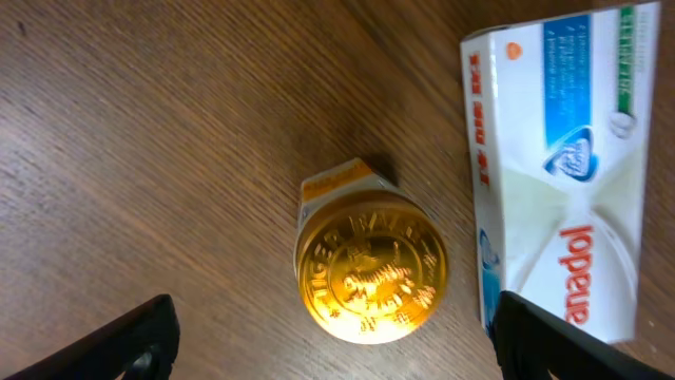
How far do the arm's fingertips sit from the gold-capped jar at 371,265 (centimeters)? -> 2.2 cm
